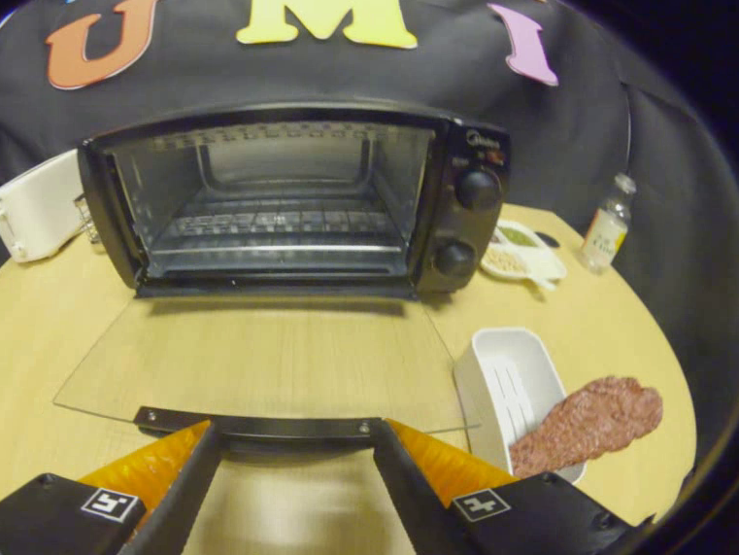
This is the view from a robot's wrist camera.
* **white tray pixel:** column 506, row 379
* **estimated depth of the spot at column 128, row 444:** 13.6 cm
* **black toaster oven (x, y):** column 292, row 199
